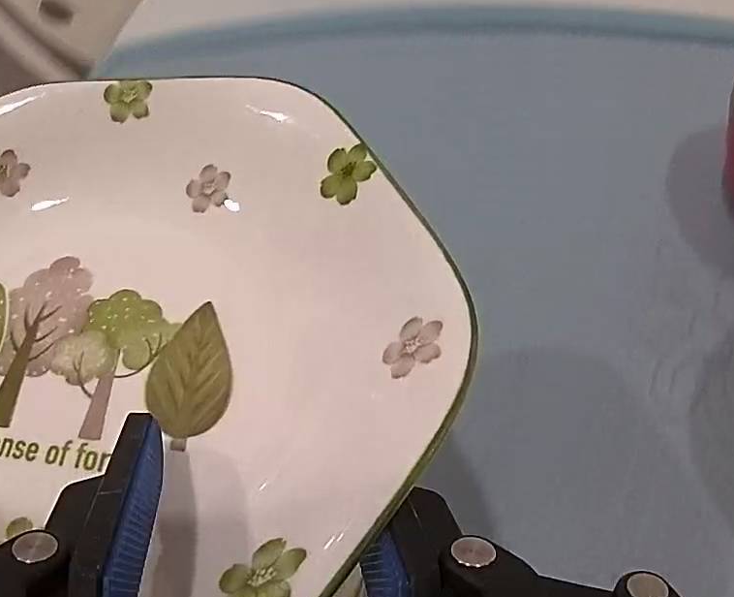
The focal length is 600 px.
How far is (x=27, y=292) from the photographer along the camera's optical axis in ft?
0.487

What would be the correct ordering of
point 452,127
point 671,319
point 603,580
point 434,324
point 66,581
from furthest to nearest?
point 452,127 → point 671,319 → point 603,580 → point 434,324 → point 66,581

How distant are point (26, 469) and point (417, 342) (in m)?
0.098

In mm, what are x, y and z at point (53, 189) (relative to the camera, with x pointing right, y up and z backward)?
(-93, 33, -160)

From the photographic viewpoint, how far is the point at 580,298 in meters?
0.278

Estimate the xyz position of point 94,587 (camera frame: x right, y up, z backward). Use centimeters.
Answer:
(-3.3, -3.8, -6.5)

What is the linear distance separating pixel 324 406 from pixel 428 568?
4.7cm

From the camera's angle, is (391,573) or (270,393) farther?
(270,393)

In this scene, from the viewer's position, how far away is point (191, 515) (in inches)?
4.42

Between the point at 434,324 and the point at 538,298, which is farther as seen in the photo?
the point at 538,298

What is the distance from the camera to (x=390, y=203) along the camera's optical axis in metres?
0.132

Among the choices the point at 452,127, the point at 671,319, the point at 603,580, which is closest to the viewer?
the point at 603,580

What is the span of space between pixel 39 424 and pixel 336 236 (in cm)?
8.7

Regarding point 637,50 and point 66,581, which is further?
point 637,50

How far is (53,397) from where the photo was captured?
0.442ft

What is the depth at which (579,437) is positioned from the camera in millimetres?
245

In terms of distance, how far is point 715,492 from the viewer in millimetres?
220

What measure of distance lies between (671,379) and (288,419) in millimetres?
204

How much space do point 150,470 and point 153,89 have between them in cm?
11.3

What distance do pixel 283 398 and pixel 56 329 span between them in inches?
2.66

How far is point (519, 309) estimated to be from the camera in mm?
281

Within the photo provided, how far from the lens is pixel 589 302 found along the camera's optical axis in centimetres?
27.6

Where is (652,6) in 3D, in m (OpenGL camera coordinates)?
(0.237, 0.221, -0.394)
